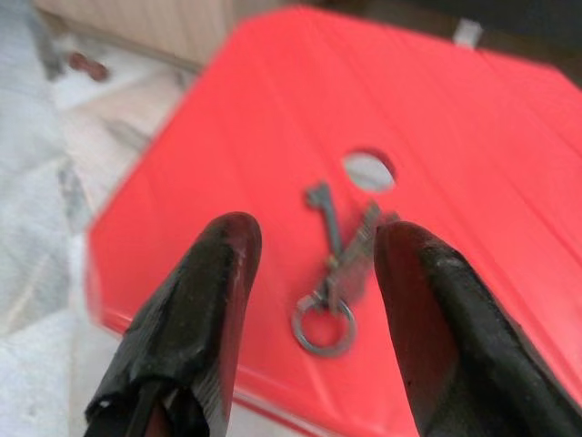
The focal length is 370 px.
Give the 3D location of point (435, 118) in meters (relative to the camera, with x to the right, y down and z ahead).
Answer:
(0.086, -0.054, 0.213)

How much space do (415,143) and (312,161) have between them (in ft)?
0.194

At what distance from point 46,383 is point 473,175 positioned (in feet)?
2.078

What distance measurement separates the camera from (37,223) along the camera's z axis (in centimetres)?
66.9

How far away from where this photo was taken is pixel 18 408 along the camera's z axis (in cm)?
52.4

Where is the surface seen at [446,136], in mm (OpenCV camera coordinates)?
(90, -43, 207)

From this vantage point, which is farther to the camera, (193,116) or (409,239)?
(193,116)

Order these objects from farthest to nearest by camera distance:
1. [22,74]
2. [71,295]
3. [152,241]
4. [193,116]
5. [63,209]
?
1. [22,74]
2. [63,209]
3. [71,295]
4. [193,116]
5. [152,241]

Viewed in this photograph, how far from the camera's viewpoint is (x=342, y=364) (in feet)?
0.489

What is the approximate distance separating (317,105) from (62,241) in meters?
0.612

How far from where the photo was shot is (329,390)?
145mm

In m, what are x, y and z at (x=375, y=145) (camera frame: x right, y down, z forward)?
(0.049, -0.037, 0.206)

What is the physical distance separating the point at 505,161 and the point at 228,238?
0.594 ft

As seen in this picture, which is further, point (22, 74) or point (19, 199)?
point (22, 74)

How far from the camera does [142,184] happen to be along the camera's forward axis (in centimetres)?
19.9

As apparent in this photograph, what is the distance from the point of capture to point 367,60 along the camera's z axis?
0.784ft

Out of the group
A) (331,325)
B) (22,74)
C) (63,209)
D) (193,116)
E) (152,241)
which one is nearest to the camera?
(331,325)

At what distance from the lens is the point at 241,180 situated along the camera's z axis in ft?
0.645

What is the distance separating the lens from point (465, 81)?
0.744 feet

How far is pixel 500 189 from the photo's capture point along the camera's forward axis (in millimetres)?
189

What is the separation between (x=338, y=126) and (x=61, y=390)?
0.575 meters

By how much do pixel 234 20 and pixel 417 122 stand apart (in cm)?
48.2

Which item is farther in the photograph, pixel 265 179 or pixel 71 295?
pixel 71 295
